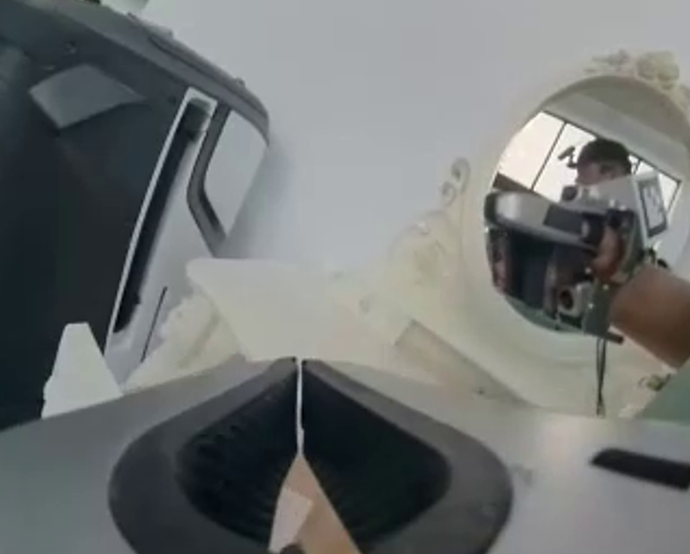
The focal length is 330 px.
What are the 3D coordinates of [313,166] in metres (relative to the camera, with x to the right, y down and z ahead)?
(-0.085, -0.307, 0.867)

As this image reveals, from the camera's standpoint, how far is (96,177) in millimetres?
407

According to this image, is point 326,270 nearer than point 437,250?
No

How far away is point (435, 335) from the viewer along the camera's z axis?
2.153 ft

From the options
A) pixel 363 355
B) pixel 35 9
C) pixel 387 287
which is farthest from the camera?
pixel 387 287

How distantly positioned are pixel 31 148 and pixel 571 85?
1014mm

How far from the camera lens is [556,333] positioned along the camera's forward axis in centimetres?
65.4

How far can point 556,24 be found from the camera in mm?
567

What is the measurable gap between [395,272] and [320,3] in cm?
89.5

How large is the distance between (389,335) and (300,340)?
23.0 cm

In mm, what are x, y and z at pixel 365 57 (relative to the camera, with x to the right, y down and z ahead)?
(74, -604, 779)

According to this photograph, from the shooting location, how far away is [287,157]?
2.966 ft

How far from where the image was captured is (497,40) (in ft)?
2.072

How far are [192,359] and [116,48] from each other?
50.6 cm

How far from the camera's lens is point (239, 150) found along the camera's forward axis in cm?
65.5

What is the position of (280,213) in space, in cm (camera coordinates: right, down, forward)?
(-18.5, -18.0, 92.2)

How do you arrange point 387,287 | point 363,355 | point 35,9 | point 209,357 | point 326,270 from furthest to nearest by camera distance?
1. point 326,270
2. point 387,287
3. point 363,355
4. point 209,357
5. point 35,9

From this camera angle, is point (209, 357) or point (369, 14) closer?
point (209, 357)

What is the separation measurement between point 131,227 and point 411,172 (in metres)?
0.624

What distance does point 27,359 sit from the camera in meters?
0.475

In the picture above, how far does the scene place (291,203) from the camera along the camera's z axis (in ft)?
2.966

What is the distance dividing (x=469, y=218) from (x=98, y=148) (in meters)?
0.722

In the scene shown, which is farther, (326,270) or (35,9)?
(326,270)
